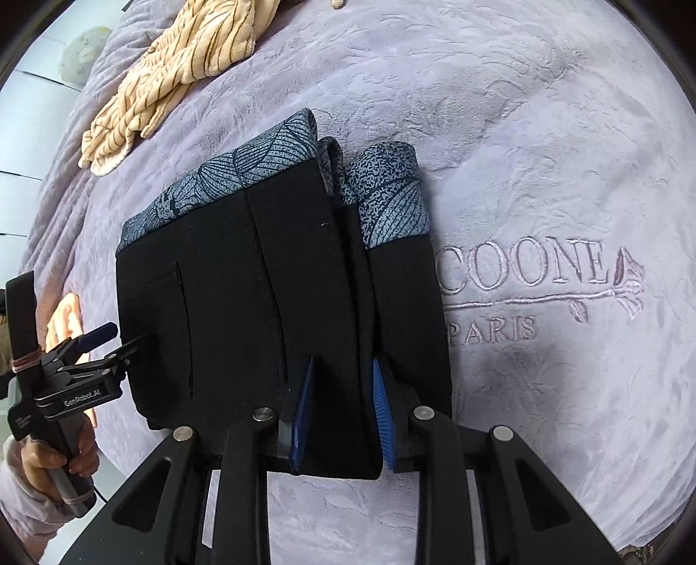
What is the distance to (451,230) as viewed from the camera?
137 millimetres

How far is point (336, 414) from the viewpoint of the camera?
11.1 centimetres

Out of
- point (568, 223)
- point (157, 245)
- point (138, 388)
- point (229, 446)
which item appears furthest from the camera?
point (138, 388)

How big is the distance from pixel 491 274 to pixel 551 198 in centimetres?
6.3

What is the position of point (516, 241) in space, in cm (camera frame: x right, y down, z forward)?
(9.5, -2.8, 12.3)

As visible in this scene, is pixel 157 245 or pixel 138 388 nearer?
pixel 157 245

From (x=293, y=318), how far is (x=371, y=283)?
0.129ft

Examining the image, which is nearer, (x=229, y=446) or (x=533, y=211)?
(x=229, y=446)

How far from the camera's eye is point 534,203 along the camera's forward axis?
11.8 cm

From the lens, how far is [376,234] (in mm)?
119

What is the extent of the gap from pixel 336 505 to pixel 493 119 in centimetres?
27.7

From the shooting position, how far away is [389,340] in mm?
117

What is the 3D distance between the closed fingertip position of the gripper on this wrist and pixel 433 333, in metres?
0.045

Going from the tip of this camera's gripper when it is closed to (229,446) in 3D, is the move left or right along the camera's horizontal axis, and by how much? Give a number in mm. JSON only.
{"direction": "left", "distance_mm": 33}

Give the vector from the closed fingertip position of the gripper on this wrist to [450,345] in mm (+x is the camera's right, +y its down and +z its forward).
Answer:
(57, -8, 9)

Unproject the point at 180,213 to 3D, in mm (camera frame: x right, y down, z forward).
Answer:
(-102, -49, 139)

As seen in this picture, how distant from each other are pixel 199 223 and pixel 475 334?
0.167m

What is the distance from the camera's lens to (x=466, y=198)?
13.3 cm

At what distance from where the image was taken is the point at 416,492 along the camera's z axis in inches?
5.05

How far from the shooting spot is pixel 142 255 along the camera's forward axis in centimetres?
15.8

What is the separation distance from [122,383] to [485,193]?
472 mm

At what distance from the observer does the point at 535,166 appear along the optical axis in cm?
11.5

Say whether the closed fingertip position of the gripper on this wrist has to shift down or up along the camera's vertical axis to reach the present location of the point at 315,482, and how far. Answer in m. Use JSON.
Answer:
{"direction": "down", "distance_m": 0.097}

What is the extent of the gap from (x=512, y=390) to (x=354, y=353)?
9.4 centimetres

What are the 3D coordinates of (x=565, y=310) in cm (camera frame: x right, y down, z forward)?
(12.3, 1.0, 11.1)

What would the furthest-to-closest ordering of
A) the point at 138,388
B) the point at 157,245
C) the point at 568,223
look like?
the point at 138,388 > the point at 157,245 > the point at 568,223
